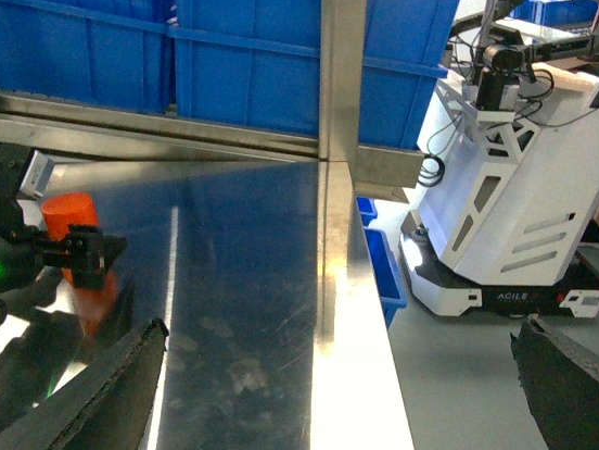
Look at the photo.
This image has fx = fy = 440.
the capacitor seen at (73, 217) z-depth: 42.1 centimeters
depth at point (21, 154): 38.9 centimeters
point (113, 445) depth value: 8.1 centimeters
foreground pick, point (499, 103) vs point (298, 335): point (298, 335)
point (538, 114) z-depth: 129.9 centimeters
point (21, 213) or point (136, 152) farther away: point (136, 152)
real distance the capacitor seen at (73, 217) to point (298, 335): 24.5 centimeters
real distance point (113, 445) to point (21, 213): 36.5 centimeters
